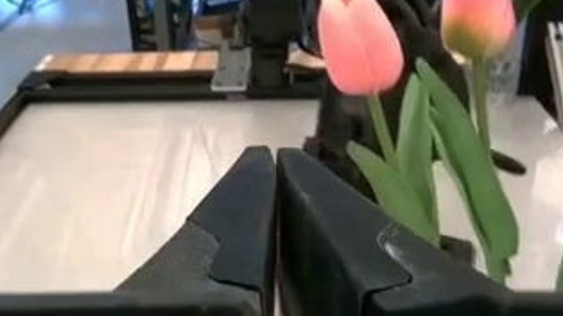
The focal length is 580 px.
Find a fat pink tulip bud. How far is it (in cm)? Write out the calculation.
Location: (363, 51)
Endpoints: (320, 36), (397, 36)
Apparent size = 397 - 320 = 77 px
Real size: about 3.0 cm
Distance from the camera = focal length * real size / apparent size = 580 * 3.0 / 77 = 22.6 cm
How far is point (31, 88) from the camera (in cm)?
87.0
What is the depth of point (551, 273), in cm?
50.2
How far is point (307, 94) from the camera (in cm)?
81.4
